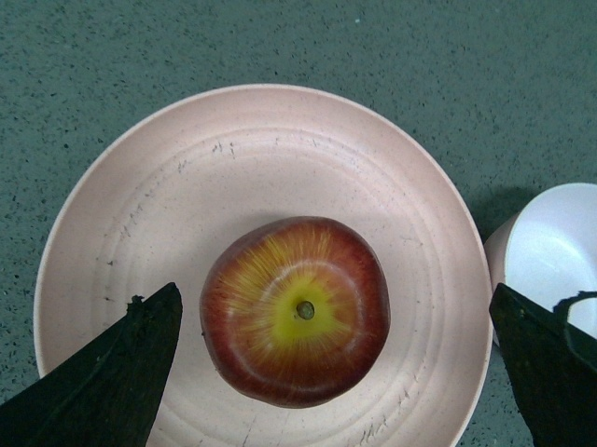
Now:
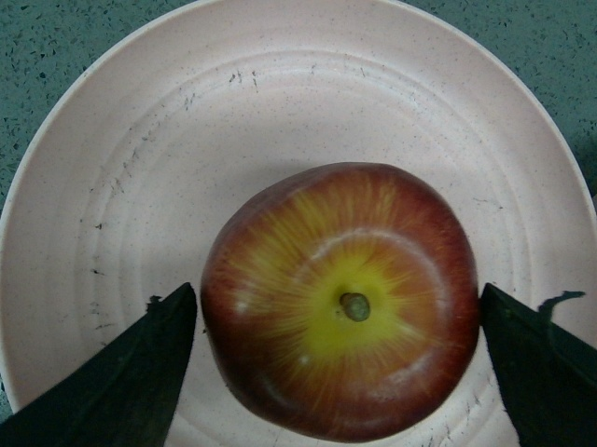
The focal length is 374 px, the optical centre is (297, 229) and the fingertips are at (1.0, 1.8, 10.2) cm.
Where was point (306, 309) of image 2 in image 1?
[273, 312]
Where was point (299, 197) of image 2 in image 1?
[269, 240]
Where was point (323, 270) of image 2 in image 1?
[284, 286]
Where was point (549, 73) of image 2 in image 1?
[458, 140]
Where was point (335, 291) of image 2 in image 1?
[293, 300]
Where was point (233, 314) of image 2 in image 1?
[226, 315]
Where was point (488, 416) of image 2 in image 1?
[414, 405]
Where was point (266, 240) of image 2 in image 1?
[248, 267]
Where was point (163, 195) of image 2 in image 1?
[161, 238]
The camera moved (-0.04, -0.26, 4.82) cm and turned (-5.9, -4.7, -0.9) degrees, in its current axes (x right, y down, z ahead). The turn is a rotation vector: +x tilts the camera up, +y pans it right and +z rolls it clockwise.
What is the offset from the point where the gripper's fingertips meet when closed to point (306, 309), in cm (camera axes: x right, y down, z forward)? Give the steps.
Match in image 1: (273, 312)
Lens distortion: small
Without the rotation = (273, 312) rotated by (5.9, 4.7, 0.9) degrees = (303, 272)
Parallax in y = 272 - 309 = -37 px
Pixels from centre = 272 - 229 = 43 px
Depth = (focal length × move down - pixels from centre × move ahead) / parallax = (374 × (-0.26) - 43 × 4.82) / (-37) = (-97.24 - 207.26) / (-37) = -304.5 / (-37) = 8.2 cm
Right of the camera = (x - centre x) × depth / focal length = (306 - 297) × 8.2 / 374 = 0.2 cm
Down from the camera = (y - centre y) × depth / focal length = (309 - 229) × 8.2 / 374 = 1.8 cm
From the fingertips = (right, down, depth) - fingertips = (0.2, 1.8, 8.2) - (1.0, 1.8, 10.2) = (-0.8, 0.0, -2.0) cm
Between the fingers? maybe
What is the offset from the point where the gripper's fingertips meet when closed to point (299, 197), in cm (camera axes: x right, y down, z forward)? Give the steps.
Match in image 1: (269, 240)
Lens distortion: small
Without the rotation = (269, 240) rotated by (5.9, 4.7, 0.9) degrees = (300, 201)
Parallax in y = 201 - 197 = 4 px, too small to triangulate
Estimated depth ≈ 9.1 cm
Right of the camera = (x - centre x) × depth / focal length = (299 - 297) × 9.1 / 374 = 0.0 cm
Down from the camera = (y - centre y) × depth / focal length = (197 - 229) × 9.1 / 374 = -0.8 cm
From the fingertips = (right, down, depth) - fingertips = (0.0, -0.8, 9.1) - (1.0, 1.8, 10.2) = (-1.0, -2.6, -1.1) cm
Between the fingers? no
